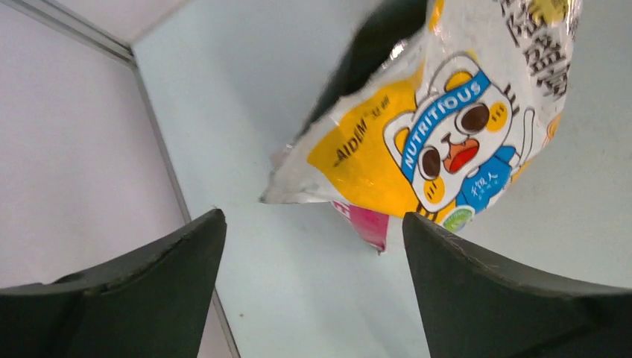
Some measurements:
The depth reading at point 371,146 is 20.3 cm.
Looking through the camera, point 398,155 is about 21.6 cm away.
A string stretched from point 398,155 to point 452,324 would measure 13.3 cm.
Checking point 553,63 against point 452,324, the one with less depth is point 452,324.
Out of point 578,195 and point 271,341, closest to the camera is point 578,195.
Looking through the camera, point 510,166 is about 27.0 cm away.
